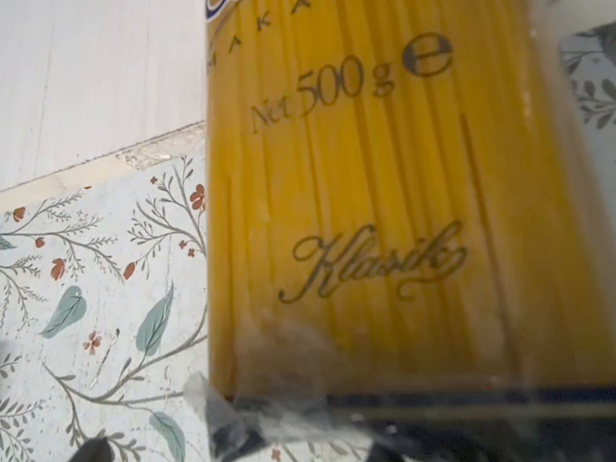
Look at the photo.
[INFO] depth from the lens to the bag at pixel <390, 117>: 9.5 cm
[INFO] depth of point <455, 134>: 9.0 cm
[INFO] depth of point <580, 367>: 7.7 cm
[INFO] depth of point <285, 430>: 9.4 cm
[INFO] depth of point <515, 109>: 8.9 cm
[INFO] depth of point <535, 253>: 8.3 cm
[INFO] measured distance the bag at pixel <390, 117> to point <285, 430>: 6.1 cm
